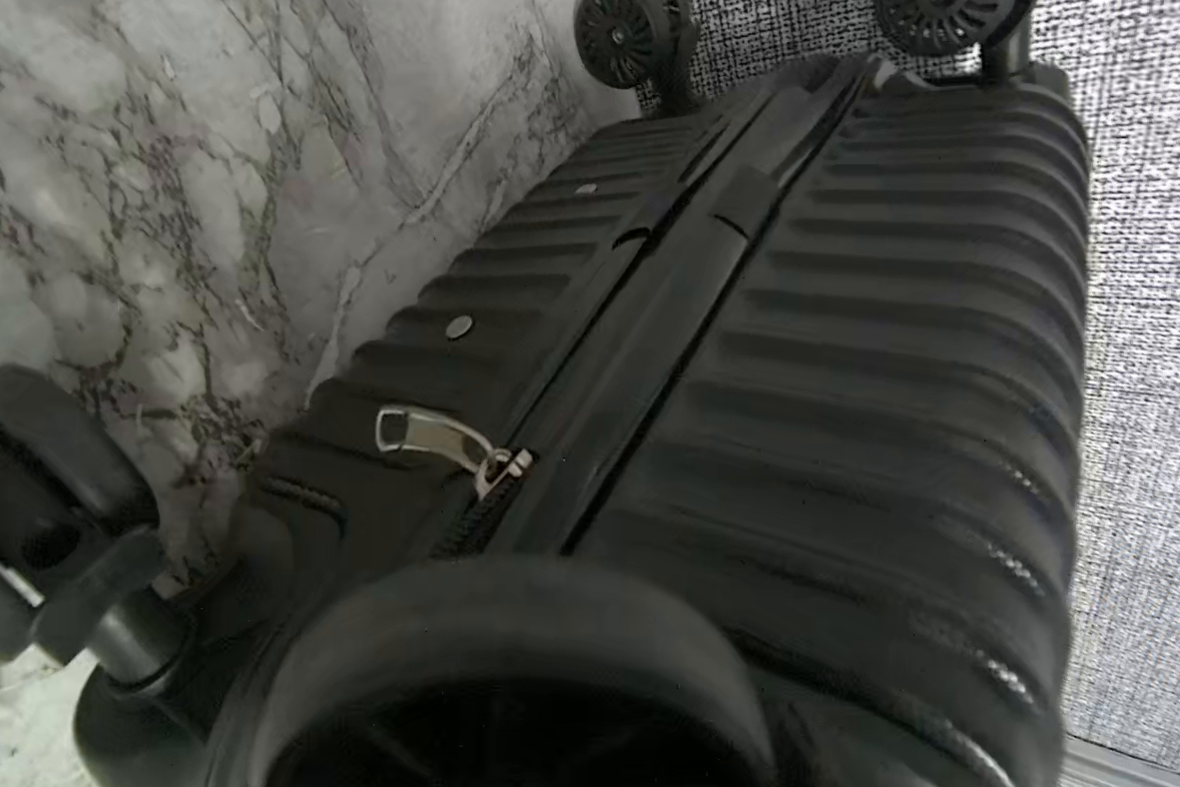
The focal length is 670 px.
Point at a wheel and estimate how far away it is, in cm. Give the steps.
Pixel: (621, 22)
Opposite edges: (579, 53), (665, 8)
Span in the image = sqrt((665 - 579)^2 + (53 - 8)^2) = 97 px
Real span: about 4.4 cm
Distance from the camera = focal length * real span / span in the image = 670 * 4.4 / 97 = 30.4 cm
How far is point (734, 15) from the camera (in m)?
0.401
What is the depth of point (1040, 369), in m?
0.162
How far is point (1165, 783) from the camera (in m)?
0.675
